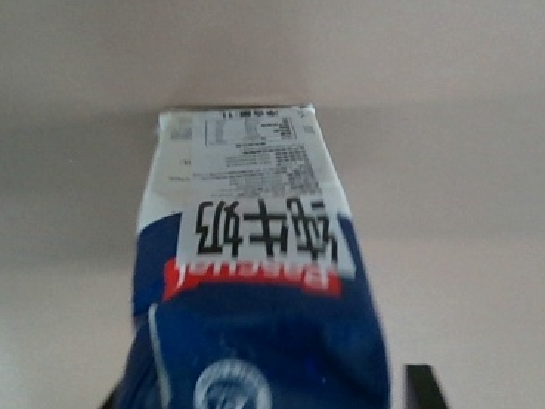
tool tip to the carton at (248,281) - 45 millimeters
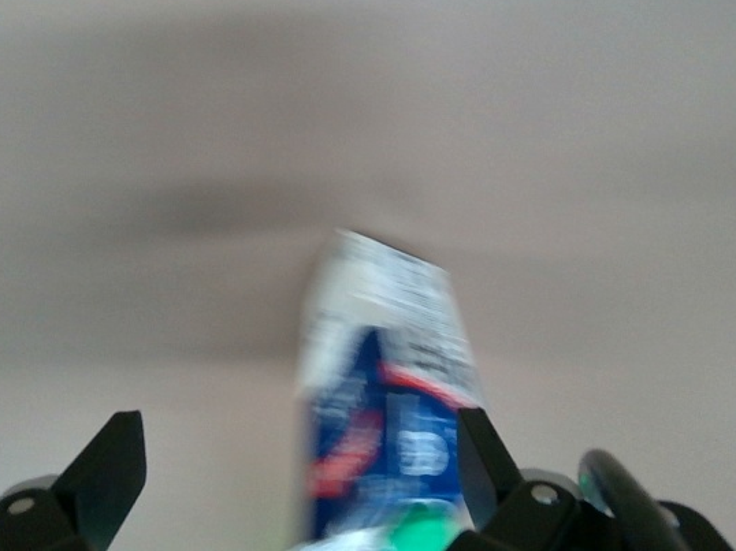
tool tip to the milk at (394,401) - 101 millimeters
